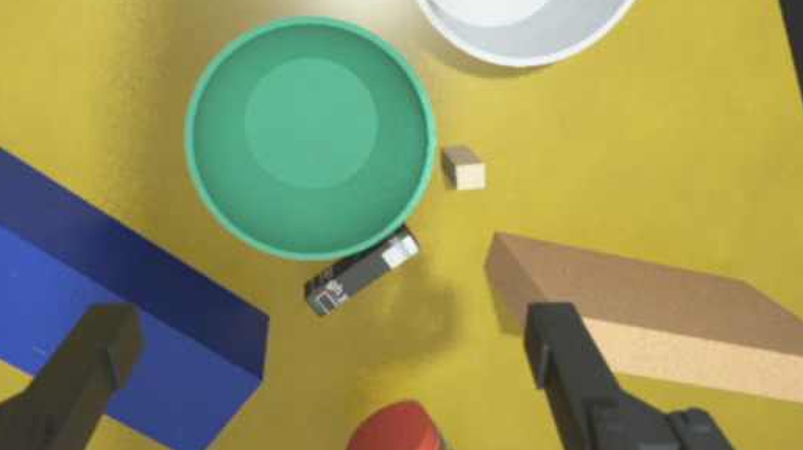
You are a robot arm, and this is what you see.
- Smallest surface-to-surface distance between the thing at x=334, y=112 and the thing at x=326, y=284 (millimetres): 26
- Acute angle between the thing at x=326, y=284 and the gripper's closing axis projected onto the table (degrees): 35
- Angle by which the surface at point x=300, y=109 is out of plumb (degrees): 90
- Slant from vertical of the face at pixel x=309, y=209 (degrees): 33
